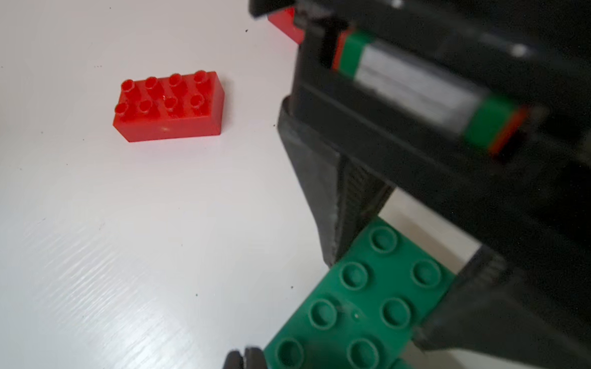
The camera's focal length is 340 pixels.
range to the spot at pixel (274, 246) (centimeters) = 17.4
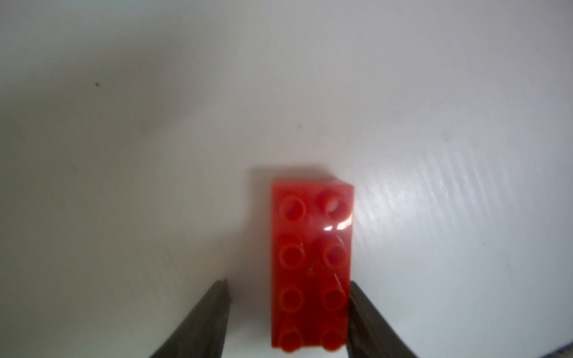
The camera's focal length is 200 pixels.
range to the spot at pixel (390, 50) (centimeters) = 8.5
